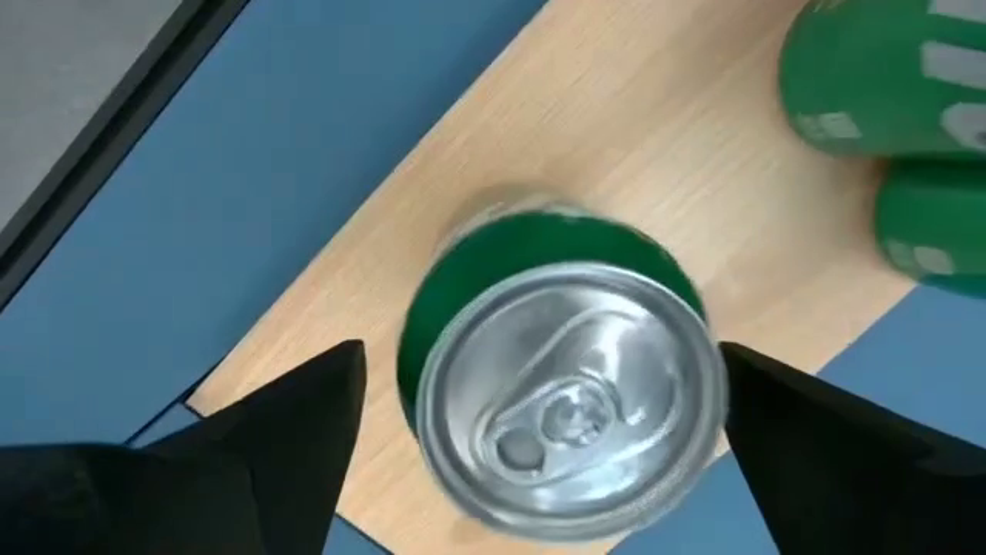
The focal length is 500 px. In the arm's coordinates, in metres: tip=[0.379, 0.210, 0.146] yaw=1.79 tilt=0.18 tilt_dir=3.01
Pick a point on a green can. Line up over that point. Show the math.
Green can: at (882, 59)
Spot straight below the gripper: (549, 364)
Gap right in the picture ≈ 0.096 m
Gap up in the picture ≈ 0.073 m
Picture right, in the arm's axes = (cos(yaw), sin(yaw)) = (cos(1.79), sin(1.79)) = (-0.217, 0.976)
Picture up, in the arm's axes = (-sin(yaw), cos(yaw)) = (-0.976, -0.217)
Move = gap right * picture right + gap up * picture up = 0.096 * (-0.217, 0.976) + 0.073 * (-0.976, -0.217) = (-0.092, 0.078) m
Target = tip + move = (0.379, 0.210) + (-0.092, 0.078) = (0.287, 0.288) m
Distance to move = sqrt((-0.092)^2 + 0.078^2) = 0.121 m
Lined up to begin with (within 0.02 m)? 0.121 >= 0.02, so no
